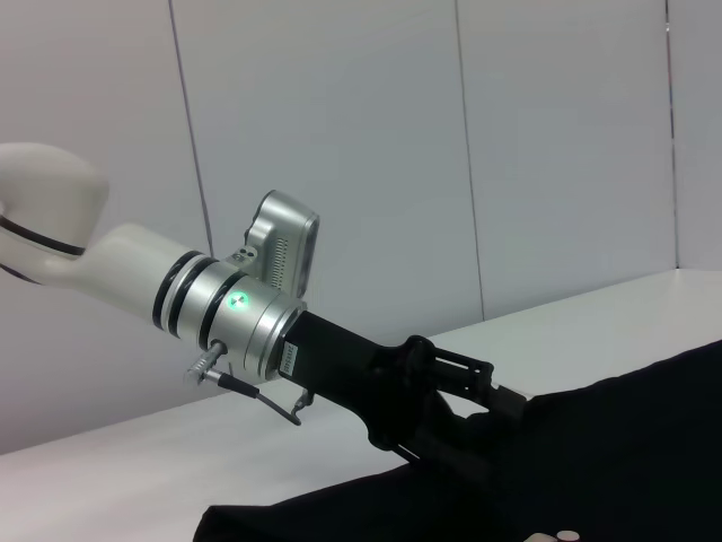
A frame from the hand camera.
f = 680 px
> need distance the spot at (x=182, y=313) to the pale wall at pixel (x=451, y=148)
58.3 centimeters
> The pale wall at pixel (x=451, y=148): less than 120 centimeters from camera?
yes
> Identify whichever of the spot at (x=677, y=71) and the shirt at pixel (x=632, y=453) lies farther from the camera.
the spot at (x=677, y=71)
